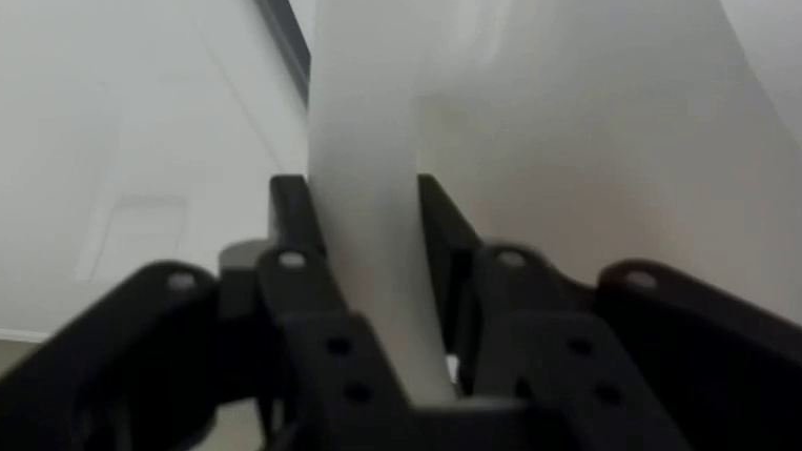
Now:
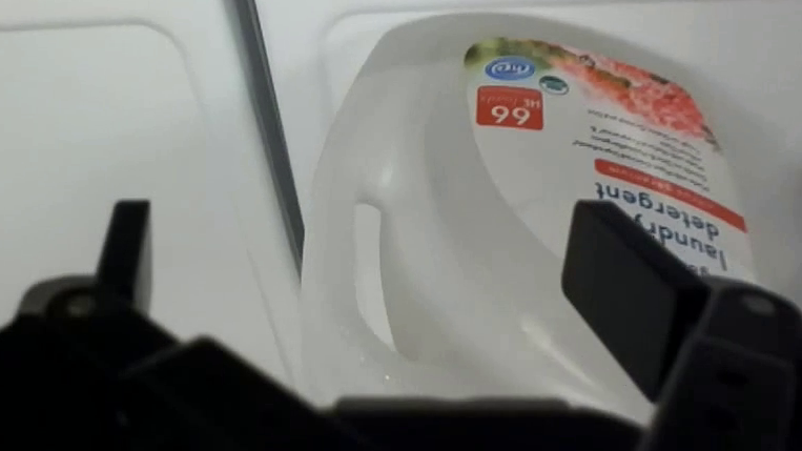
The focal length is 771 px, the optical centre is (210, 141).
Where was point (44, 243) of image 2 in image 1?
[8, 142]
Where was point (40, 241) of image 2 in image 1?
[2, 140]
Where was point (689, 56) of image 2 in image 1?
out of view
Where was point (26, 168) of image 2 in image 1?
out of view
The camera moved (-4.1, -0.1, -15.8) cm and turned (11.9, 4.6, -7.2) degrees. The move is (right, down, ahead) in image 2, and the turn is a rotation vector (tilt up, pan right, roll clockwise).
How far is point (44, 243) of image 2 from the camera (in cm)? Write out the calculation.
In image 1: (8, 142)
Lens distortion: small
Without the rotation = (8, 142) rotated by (-11.9, -4.6, 7.2) degrees = (-73, 275)
Shift in x = -73 − 44 = -117 px
Pixels from centre = -73 − 210 = -283 px
Depth = (focal length × move right − pixels from centre × move ahead) ÷ shift = (771 × (-4.1) − (-283) × (-15.8)) ÷ (-117) = (-3161.1 − 4471.4) ÷ (-117) = -7632.5 ÷ (-117) = 65.2 cm
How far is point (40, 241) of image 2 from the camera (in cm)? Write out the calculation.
In image 1: (2, 140)
Lens distortion: small
Without the rotation = (2, 140) rotated by (-11.9, -4.6, 7.2) degrees = (-79, 273)
Shift in x = -79 − 40 = -119 px
Pixels from centre = -79 − 210 = -289 px
Depth = (focal length × move right − pixels from centre × move ahead) ÷ shift = (771 × (-4.1) − (-289) × (-15.8)) ÷ (-119) = (-3161.1 − 4566.2) ÷ (-119) = -7727.3 ÷ (-119) = 64.9 cm
